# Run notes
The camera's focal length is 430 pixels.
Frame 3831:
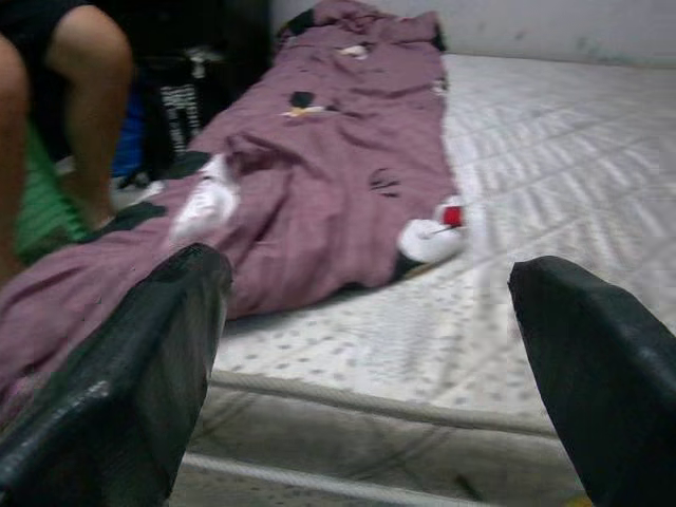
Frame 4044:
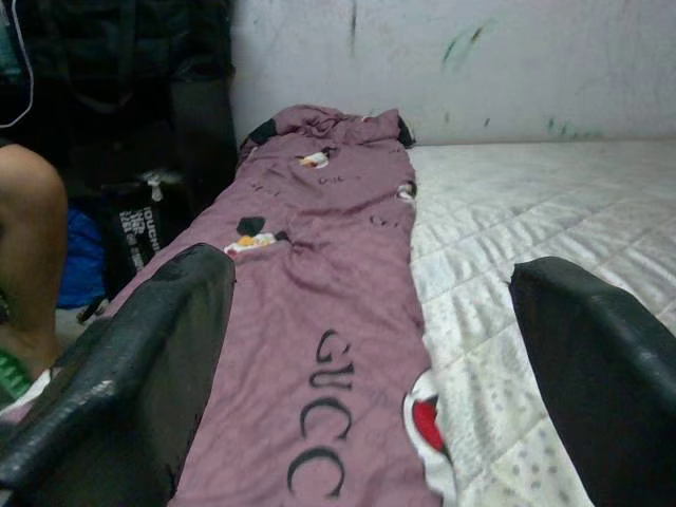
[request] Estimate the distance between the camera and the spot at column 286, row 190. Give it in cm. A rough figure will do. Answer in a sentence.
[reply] It's about 88cm away.
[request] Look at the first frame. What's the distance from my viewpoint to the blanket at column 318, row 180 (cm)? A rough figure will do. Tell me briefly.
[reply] Around 43cm.
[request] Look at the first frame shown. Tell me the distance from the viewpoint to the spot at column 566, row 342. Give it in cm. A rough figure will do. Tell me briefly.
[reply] Approximately 8cm.
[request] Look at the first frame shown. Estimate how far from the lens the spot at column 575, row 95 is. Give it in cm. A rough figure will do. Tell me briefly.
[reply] Close to 100cm.
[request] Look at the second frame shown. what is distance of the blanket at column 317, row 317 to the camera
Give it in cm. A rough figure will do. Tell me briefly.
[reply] About 47cm from the camera.
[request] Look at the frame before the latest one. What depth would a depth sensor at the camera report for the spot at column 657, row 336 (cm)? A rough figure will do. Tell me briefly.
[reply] About 6cm from the camera.
